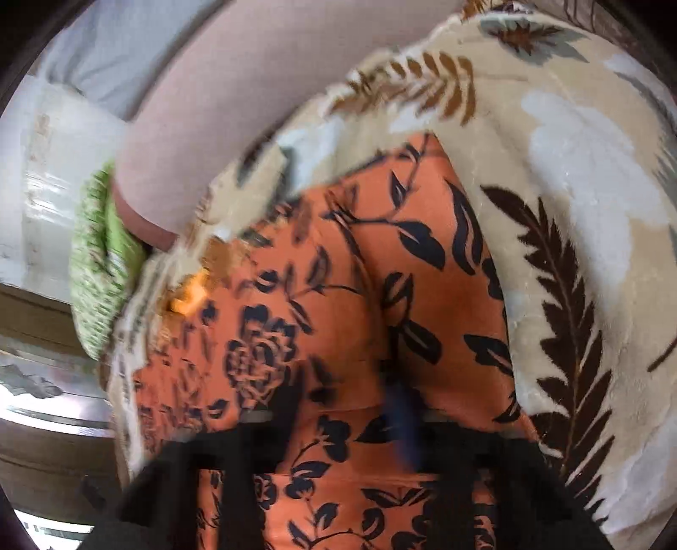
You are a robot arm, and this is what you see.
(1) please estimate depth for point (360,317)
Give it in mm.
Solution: 126
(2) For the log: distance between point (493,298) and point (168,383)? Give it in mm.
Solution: 326
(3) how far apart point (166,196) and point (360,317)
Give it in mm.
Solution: 397
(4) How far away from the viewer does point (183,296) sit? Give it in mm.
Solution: 261
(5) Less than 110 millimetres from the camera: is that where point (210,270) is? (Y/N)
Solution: N
